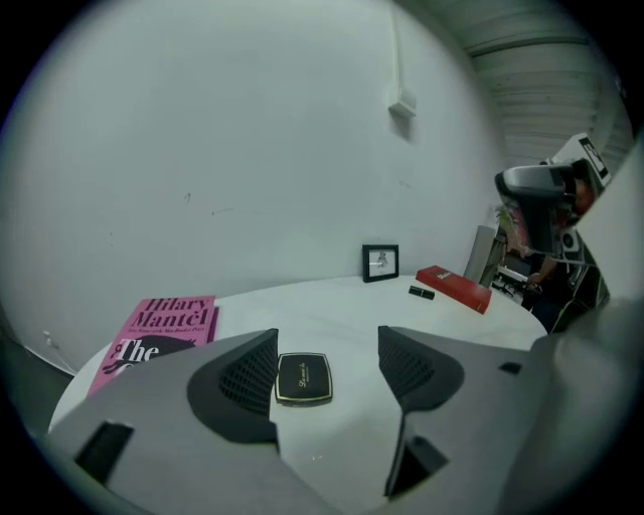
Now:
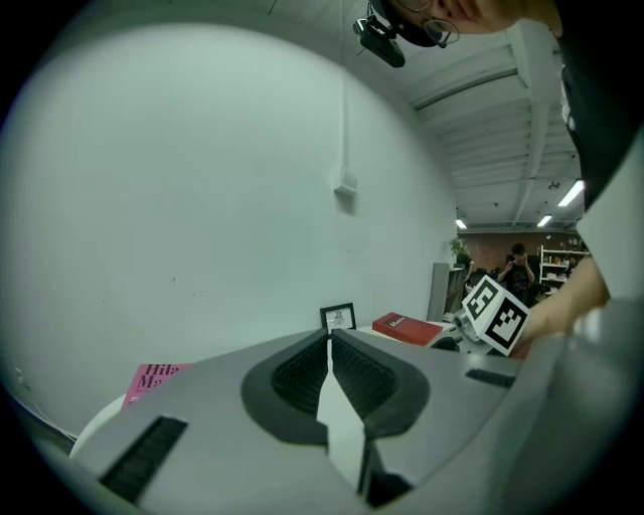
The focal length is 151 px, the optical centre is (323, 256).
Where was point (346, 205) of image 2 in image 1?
[401, 128]
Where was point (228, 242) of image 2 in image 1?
[259, 148]
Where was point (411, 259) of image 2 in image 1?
[460, 212]
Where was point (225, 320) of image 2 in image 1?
[251, 246]
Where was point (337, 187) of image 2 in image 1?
[393, 104]
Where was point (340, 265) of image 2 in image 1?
[391, 196]
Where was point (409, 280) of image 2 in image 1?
[454, 235]
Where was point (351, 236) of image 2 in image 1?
[405, 165]
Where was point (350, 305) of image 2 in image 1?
[395, 247]
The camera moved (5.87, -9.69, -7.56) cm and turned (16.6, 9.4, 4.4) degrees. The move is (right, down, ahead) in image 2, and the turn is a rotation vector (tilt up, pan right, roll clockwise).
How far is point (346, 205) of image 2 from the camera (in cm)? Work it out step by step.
Match in image 1: (401, 128)
Lens distortion: too large to triangulate
Estimated depth ≈ 57.6 cm
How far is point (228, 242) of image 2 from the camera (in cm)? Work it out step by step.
Match in image 1: (259, 148)
Lens distortion: too large to triangulate
Estimated depth ≈ 37.0 cm
